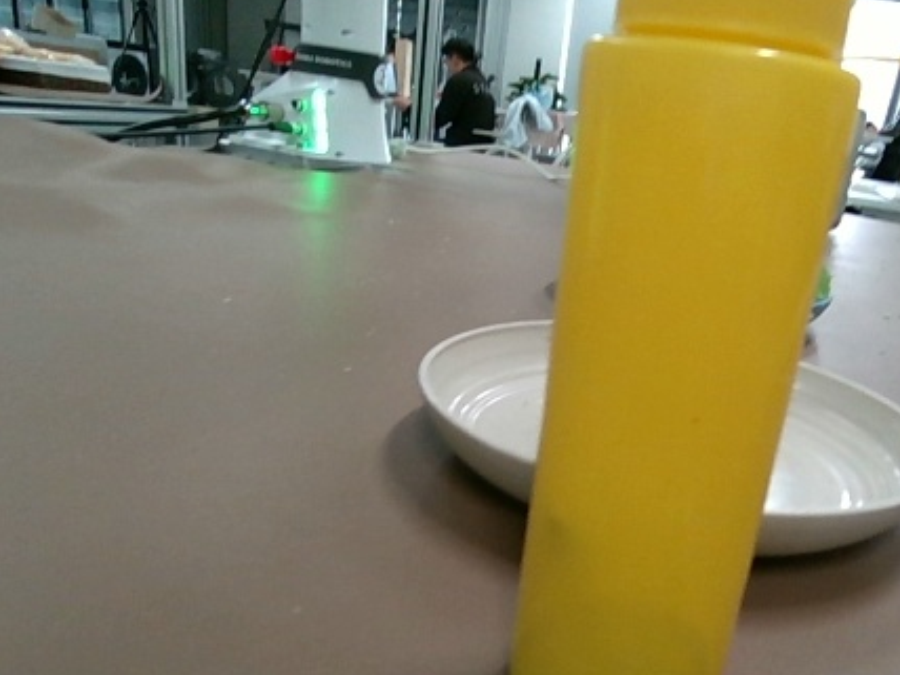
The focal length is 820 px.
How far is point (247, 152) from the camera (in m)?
1.097
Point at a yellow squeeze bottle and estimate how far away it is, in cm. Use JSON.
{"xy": [718, 104], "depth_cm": 11.3}
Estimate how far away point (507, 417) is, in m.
0.314
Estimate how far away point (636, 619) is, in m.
0.152
